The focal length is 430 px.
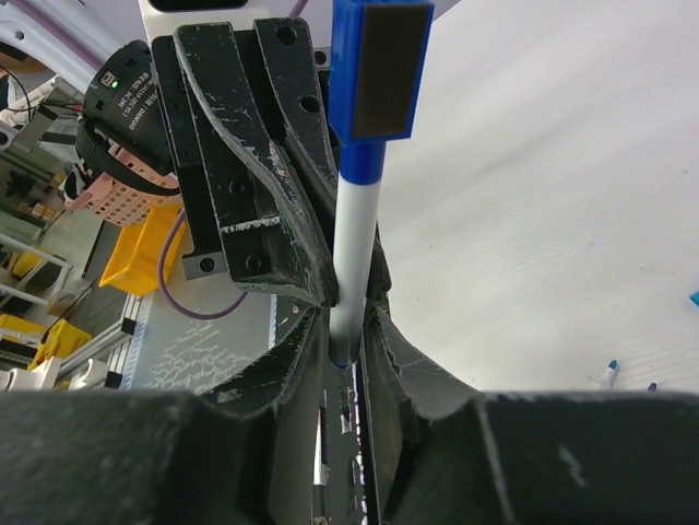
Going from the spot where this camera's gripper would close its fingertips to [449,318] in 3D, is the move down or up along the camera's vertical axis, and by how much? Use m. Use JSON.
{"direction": "down", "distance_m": 0.033}

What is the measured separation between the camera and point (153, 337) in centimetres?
73.8

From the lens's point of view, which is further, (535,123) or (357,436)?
(535,123)

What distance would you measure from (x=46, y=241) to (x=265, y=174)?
17.440 feet

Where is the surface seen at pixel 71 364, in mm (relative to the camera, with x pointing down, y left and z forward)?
(209, 575, 874)

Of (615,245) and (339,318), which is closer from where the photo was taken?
(339,318)

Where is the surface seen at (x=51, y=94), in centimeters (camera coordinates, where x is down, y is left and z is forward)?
(-29.9, 52.7, 74.7)

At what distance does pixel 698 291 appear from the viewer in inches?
10.68

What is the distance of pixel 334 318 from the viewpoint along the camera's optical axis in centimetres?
12.2

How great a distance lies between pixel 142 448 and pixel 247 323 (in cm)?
56.0

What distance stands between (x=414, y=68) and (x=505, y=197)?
357mm

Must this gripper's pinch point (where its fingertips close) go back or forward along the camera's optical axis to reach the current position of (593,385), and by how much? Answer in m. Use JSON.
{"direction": "forward", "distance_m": 0.136}

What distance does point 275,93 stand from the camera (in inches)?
5.98

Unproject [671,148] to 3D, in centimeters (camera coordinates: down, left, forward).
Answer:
(-9.0, -25.0, 32.7)

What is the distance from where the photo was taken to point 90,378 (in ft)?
2.562

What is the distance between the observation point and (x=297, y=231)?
11.8 cm

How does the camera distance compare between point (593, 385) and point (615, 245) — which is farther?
point (615, 245)

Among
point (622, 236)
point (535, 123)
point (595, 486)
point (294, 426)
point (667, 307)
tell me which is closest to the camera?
point (595, 486)

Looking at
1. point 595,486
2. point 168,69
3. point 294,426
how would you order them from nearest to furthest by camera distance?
point 595,486
point 294,426
point 168,69

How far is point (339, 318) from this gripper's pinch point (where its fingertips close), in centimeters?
2.9

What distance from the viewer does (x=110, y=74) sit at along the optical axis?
0.218m

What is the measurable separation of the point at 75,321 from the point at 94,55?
167.05 inches

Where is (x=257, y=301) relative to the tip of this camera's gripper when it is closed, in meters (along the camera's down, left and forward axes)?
(0.035, 0.125, 0.436)

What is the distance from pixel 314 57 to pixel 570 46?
399 millimetres

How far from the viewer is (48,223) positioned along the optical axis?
4551 mm

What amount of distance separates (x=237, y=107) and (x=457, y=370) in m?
0.286

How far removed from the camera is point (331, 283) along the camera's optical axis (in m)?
0.112
